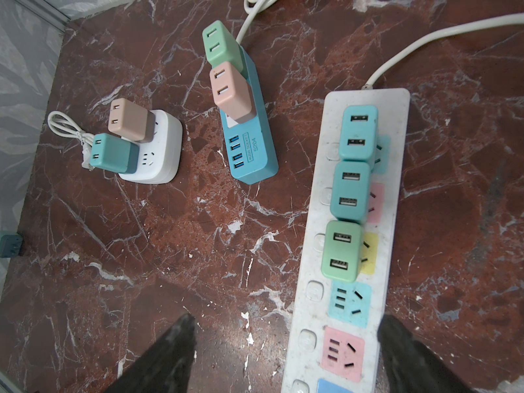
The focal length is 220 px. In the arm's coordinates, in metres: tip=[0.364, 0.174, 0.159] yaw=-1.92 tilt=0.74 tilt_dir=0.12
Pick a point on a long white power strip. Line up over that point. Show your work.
Long white power strip: pixel (398, 119)
Spot straight below the gripper: (331, 278)
Gap right in the picture ≈ 0.067 m
Gap up in the picture ≈ 0.134 m
Picture right, in the arm's axes = (cos(yaw), sin(yaw)) = (cos(-1.92), sin(-1.92)) = (-0.342, -0.940)
Picture up, in the arm's axes = (-sin(yaw), cos(yaw)) = (0.940, -0.342)
Move = gap right * picture right + gap up * picture up = 0.067 * (-0.342, -0.940) + 0.134 * (0.940, -0.342) = (0.103, -0.109) m
Target = tip + move = (0.364, 0.174) + (0.103, -0.109) = (0.467, 0.065) m
Distance to move = sqrt(0.103^2 + (-0.109)^2) = 0.150 m
Lined up before moving (within 0.02 m)? 0.150 >= 0.02, so no
